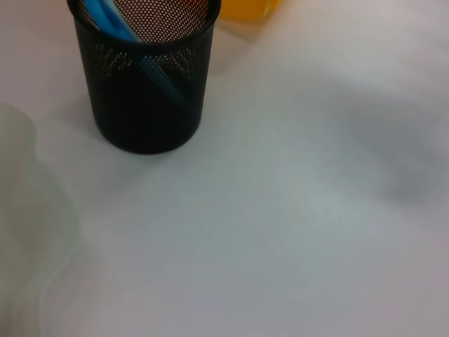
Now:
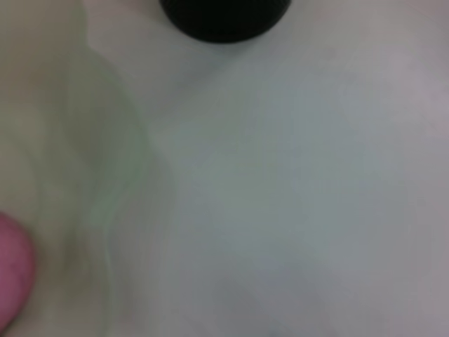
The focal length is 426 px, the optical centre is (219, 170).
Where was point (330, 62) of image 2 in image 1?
[231, 171]
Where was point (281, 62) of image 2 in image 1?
[193, 170]
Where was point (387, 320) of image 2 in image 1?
out of view
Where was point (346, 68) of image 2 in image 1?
[244, 176]
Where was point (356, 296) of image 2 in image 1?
out of view
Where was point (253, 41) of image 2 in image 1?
[171, 153]
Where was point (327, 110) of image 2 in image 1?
[230, 208]
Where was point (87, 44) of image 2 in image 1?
[29, 153]
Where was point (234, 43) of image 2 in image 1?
[155, 154]
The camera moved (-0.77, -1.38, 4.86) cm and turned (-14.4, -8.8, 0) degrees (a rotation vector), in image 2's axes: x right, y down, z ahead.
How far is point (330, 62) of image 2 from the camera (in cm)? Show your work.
In image 1: (231, 171)
Lens distortion: small
Without the rotation = (231, 171) rotated by (14.4, 8.8, 0) degrees = (299, 61)
Disparity in x = 299 - 330 = -31 px
Pixels from centre = 299 - 219 = 80 px
Depth = (focal length * move right - pixels from centre * move ahead) / disparity = (426 * (-0.77) - 80 * 4.86) / (-31) = (-328.02 - 388.8) / (-31) = -716.82 / (-31) = 23.1 cm
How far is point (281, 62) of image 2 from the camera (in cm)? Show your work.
In image 1: (193, 170)
Lens distortion: small
Without the rotation = (193, 170) rotated by (14.4, 8.8, 0) degrees = (259, 60)
Disparity in x = 259 - 281 = -22 px
Pixels from centre = 259 - 219 = 40 px
Depth = (focal length * move right - pixels from centre * move ahead) / disparity = (426 * (-0.77) - 40 * 4.86) / (-22) = (-328.02 - 194.4) / (-22) = -522.42 / (-22) = 23.7 cm
